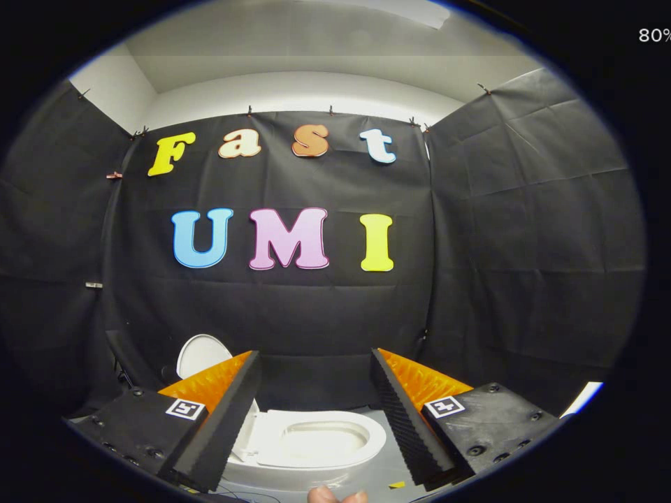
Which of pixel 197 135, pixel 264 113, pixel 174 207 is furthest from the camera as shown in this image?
pixel 264 113

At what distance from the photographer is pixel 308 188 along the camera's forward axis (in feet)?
3.645

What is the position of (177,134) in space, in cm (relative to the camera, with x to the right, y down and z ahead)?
(-99.7, -89.5, 103.0)

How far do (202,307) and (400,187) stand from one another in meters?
1.242

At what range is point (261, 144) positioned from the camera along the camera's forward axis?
112.2 centimetres

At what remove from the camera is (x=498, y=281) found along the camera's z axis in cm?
82.5

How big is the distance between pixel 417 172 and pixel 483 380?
4.336ft

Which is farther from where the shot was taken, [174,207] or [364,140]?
[364,140]

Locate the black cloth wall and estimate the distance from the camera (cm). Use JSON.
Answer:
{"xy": [494, 244], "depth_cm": 86.2}

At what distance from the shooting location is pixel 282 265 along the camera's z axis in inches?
39.92

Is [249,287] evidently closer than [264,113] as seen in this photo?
Yes

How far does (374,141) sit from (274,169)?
24.51 inches

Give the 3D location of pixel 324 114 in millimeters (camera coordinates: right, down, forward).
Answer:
(-50, -1010, 1228)

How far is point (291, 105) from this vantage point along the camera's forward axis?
1.228 metres

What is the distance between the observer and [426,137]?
4.086 feet

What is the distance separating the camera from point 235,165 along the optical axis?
106.9cm

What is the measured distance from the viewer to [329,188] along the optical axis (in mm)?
1128

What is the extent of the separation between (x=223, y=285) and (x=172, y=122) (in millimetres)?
1399
